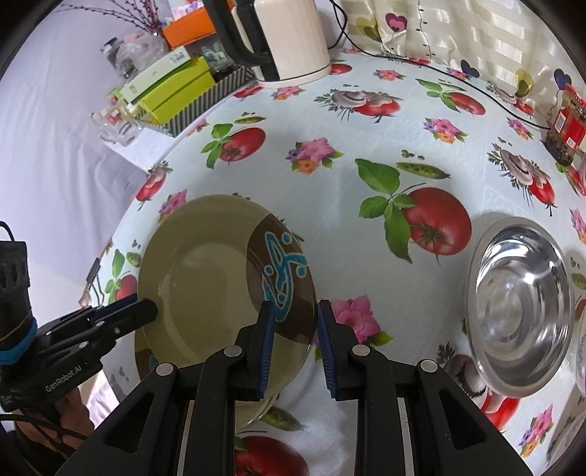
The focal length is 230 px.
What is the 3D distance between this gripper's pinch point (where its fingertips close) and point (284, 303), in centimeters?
0.8

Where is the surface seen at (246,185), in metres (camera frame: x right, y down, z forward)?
(-0.050, -0.070, 0.234)

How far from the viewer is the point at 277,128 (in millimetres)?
264

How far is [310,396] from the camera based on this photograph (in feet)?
0.452

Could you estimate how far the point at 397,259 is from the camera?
0.161 metres

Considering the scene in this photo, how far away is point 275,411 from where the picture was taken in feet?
0.454

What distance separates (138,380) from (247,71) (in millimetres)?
565

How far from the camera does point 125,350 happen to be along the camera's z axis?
195 mm

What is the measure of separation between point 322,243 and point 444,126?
223mm

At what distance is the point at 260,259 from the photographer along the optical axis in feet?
0.455

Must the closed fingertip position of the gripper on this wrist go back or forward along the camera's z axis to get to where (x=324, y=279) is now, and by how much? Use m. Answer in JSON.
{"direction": "forward", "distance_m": 0.042}

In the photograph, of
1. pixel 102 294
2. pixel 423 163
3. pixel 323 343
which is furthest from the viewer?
pixel 102 294

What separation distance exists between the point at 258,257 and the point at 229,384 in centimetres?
8.7

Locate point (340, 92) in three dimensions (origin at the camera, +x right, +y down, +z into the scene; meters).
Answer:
(0.072, -0.235, 0.273)

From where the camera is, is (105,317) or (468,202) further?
(468,202)

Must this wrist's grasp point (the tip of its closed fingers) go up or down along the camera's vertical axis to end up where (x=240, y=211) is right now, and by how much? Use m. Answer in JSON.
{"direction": "up", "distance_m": 0.060}

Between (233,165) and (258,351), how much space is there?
234mm

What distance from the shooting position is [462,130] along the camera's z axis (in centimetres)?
19.3

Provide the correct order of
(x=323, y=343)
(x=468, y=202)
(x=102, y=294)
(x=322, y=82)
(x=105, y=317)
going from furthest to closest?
(x=322, y=82), (x=102, y=294), (x=468, y=202), (x=105, y=317), (x=323, y=343)

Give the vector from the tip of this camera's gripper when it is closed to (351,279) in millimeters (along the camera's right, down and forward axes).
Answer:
(44, -14, 36)

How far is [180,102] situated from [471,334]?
537mm

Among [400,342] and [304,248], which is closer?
[400,342]

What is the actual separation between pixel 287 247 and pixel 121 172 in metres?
1.104

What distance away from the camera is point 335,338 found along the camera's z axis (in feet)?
0.281

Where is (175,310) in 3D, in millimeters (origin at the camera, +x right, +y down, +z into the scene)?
(-90, 47, 152)

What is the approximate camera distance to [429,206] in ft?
0.557

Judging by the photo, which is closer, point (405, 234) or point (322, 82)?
point (405, 234)
